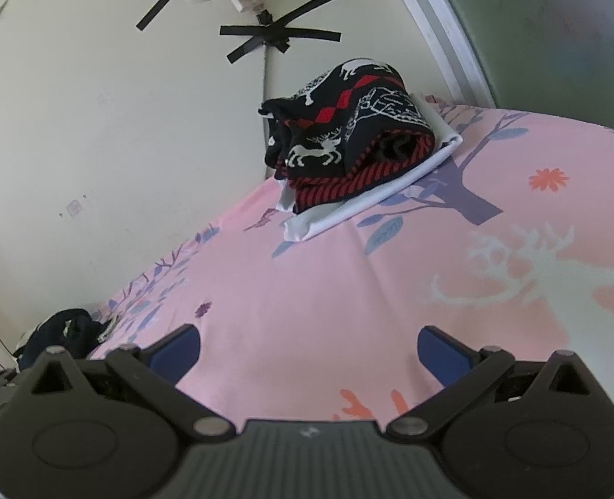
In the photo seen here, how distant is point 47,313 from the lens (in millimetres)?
605

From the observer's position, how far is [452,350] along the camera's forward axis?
0.327 feet

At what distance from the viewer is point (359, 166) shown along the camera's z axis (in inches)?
12.49

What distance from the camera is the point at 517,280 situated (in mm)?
153

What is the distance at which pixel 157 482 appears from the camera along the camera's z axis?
3.9 cm

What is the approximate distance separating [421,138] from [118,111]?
48.8 cm

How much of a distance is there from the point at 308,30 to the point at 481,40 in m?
0.276

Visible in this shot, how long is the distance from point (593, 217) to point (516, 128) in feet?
0.545

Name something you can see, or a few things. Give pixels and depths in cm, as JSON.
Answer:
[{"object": "white garment", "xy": [373, 195], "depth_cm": 30.3}, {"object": "sweater", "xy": [347, 136], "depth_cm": 31.9}]

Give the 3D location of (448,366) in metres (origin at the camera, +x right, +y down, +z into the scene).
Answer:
(0.047, 0.039, 0.101)

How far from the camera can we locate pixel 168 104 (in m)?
0.487

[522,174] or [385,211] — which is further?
[385,211]

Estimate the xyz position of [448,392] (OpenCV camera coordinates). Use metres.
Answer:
(0.032, 0.032, 0.066)

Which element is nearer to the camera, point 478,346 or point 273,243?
point 478,346

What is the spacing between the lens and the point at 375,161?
0.313 meters

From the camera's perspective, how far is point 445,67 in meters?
0.498

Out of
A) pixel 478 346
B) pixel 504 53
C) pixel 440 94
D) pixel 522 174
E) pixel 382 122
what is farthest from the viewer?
pixel 440 94

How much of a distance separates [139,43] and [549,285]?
618 mm
